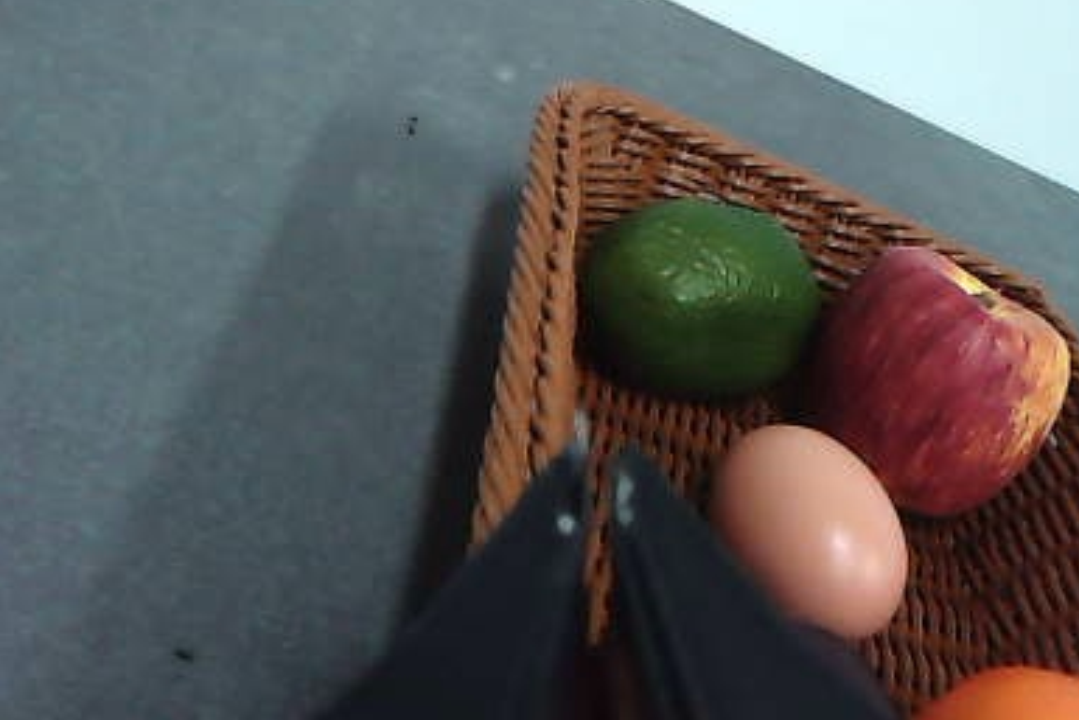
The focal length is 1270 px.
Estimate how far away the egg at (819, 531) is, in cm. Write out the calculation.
Real size ≈ 5.4 cm
Endpoints: (733, 446), (896, 608)
Size in pixels = sqrt((896 - 733)^2 + (608 - 446)^2) = 230 px
Distance = focal length * real size / size in pixels = 1270 * 5.4 / 230 = 29.8 cm
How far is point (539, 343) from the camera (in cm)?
28.1
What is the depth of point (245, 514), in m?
0.290
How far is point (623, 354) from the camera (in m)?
0.358
